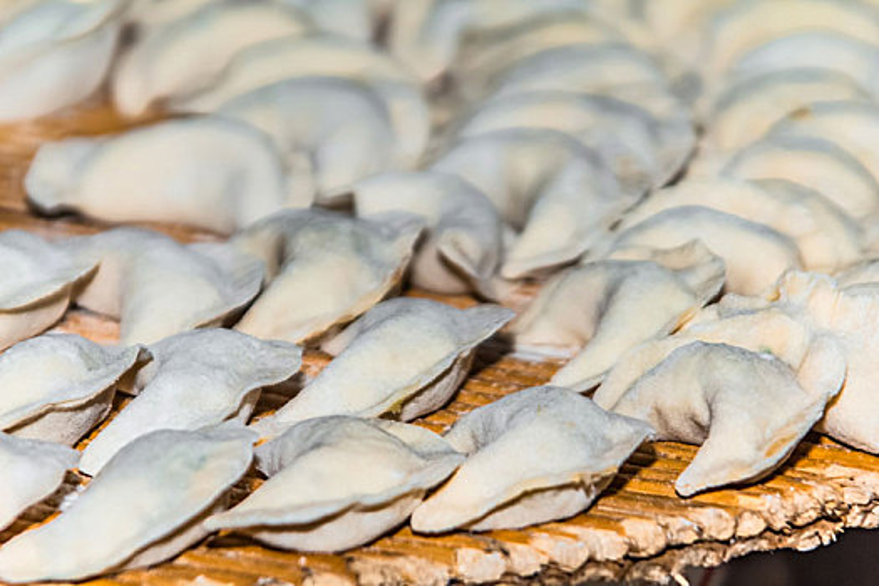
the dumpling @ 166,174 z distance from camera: 562 millimetres.
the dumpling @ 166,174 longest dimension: 78 millimetres.
